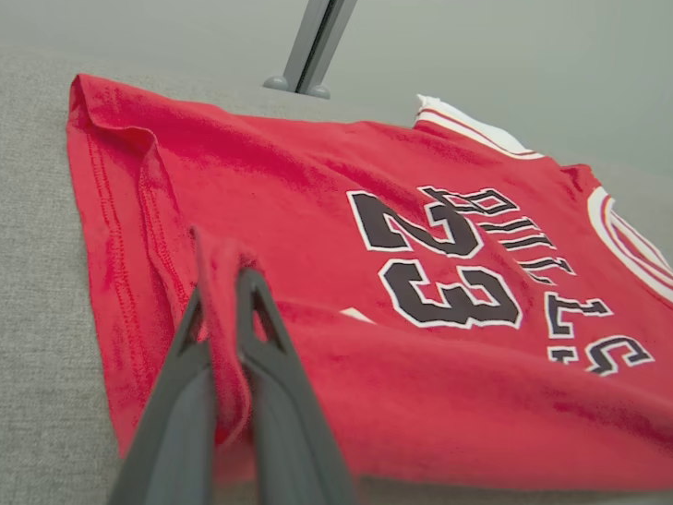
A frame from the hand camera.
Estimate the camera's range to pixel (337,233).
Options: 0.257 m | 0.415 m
0.257 m
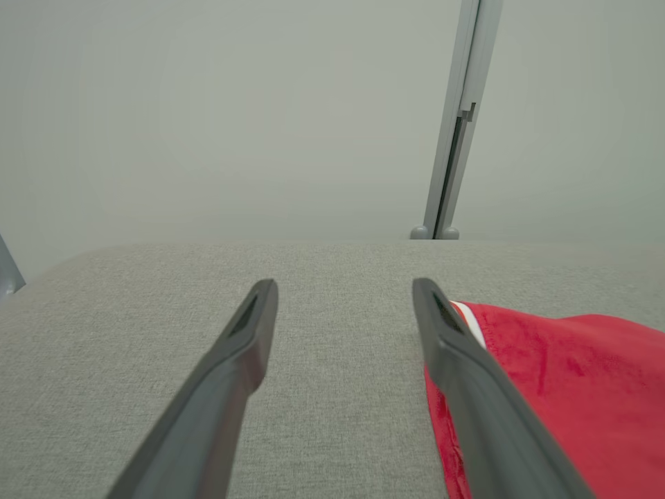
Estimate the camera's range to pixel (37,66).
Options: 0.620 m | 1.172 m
0.620 m
